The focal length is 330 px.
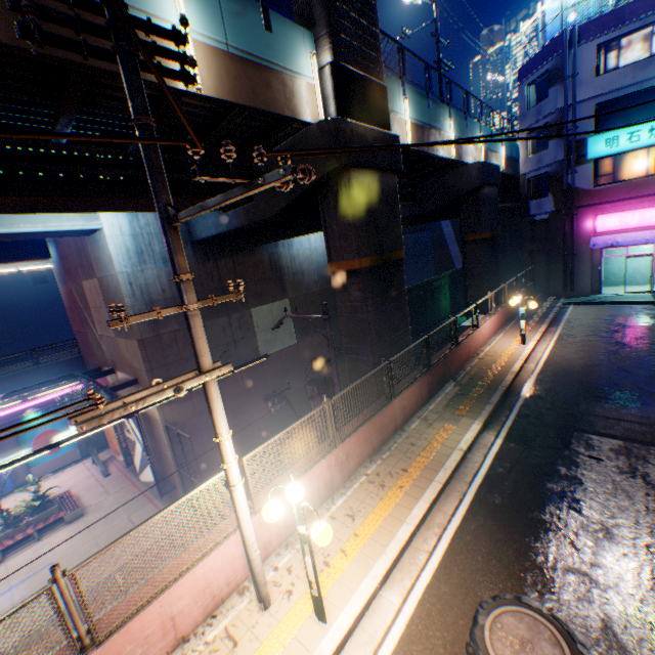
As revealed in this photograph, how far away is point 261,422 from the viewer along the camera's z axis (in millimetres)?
19891

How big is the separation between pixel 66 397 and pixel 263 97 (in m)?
23.8

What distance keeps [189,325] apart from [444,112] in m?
18.7

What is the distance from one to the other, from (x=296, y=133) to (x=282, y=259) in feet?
32.7

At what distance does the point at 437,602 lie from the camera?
5.26 metres

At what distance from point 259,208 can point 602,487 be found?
12.8m

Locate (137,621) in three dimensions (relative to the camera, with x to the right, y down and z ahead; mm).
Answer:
(-2636, 4085, 4547)

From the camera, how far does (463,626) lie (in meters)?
4.88

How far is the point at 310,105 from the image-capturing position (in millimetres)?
9906

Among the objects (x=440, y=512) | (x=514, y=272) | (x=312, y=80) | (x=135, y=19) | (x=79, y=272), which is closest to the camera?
(x=135, y=19)

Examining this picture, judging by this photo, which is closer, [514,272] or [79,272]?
[79,272]

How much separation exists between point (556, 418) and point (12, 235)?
1938 cm

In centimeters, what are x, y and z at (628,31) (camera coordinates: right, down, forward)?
(1618, -1590, 1758)

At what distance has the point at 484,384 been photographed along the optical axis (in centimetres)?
1184

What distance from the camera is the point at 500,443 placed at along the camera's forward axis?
882cm

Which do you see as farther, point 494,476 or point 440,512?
point 494,476

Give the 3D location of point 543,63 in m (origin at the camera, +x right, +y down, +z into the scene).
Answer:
(13.65, -16.62, 20.66)

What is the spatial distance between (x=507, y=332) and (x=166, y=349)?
17.1 meters

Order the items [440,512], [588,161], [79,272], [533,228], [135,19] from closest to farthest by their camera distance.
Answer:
[135,19]
[440,512]
[79,272]
[588,161]
[533,228]

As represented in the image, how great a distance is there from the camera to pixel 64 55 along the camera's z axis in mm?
5578

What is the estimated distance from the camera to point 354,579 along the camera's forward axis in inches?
221

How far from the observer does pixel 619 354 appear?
42.5 feet

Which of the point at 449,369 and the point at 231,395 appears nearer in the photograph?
the point at 449,369
